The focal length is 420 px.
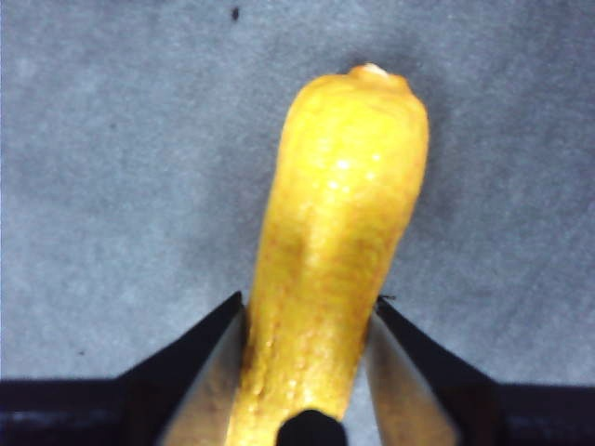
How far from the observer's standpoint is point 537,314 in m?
0.141

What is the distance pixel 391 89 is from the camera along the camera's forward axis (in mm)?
104

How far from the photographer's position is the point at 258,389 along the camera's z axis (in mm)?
111

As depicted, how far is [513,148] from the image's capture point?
5.35 inches

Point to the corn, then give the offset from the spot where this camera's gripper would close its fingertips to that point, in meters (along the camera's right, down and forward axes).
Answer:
(343, 185), offset (0.009, -0.034, -0.037)

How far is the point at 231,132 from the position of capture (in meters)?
0.143

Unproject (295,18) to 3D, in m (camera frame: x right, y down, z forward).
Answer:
(-0.003, -0.067, 0.138)

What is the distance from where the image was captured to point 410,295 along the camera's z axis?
0.471 ft

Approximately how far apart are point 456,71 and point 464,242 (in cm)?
5.6

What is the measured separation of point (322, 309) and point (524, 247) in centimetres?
7.8

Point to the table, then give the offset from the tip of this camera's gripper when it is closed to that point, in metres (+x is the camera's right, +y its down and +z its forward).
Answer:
(93, 139), offset (-0.074, -0.055, 0.014)

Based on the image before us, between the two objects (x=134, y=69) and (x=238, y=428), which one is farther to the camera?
(x=134, y=69)

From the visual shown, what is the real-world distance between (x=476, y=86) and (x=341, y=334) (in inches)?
3.54

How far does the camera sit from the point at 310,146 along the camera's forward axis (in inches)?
3.92

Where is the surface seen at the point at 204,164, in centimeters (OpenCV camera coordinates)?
(-3.5, -2.0, 14.5)

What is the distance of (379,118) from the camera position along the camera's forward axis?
9.7cm

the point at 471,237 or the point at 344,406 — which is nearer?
the point at 344,406

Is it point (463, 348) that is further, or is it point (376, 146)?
point (463, 348)

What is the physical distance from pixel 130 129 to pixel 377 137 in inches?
3.66
